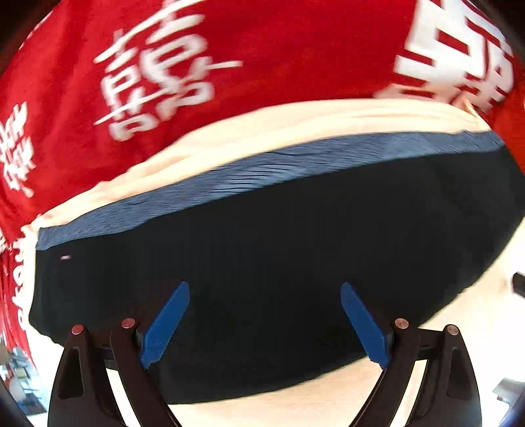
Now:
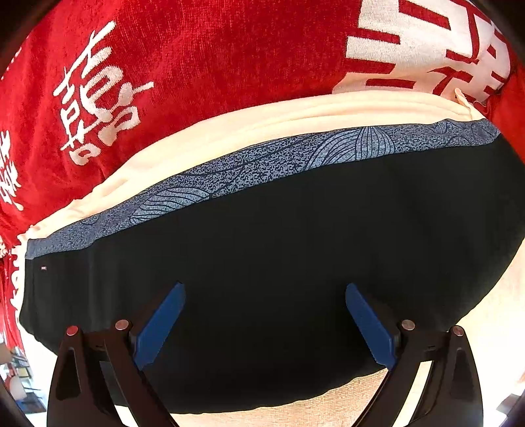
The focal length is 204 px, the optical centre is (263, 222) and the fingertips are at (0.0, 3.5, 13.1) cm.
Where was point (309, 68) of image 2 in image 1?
[364, 76]
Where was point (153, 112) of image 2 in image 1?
[228, 91]
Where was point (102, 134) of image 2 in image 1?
[164, 105]
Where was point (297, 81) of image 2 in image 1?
[353, 85]
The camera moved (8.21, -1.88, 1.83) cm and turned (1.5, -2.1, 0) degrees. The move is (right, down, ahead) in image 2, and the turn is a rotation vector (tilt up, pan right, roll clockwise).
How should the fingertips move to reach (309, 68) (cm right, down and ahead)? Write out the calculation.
Same point in image 1: (364, 76)
Lens distortion: too large to triangulate
Estimated depth ≈ 14.7 cm
Right of the camera ≈ 4.3 cm
Down from the camera ≈ -14.5 cm
Offset = (right, down, depth) − fingertips = (4.3, -14.5, 14.7) − (0.0, 3.5, 13.1) = (4.3, -18.0, 1.6) cm
Is that point where the fingertips would close? no
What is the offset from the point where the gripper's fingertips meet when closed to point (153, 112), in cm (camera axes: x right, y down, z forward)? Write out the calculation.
Same point in image 1: (228, 91)
Lens distortion: too large to triangulate
Estimated depth ≈ 16.4 cm
Right of the camera ≈ -11.3 cm
Down from the camera ≈ -11.4 cm
Offset = (right, down, depth) − fingertips = (-11.3, -11.4, 16.4) − (0.0, 3.5, 13.1) = (-11.3, -14.9, 3.3) cm
Is that point where the fingertips would close? no
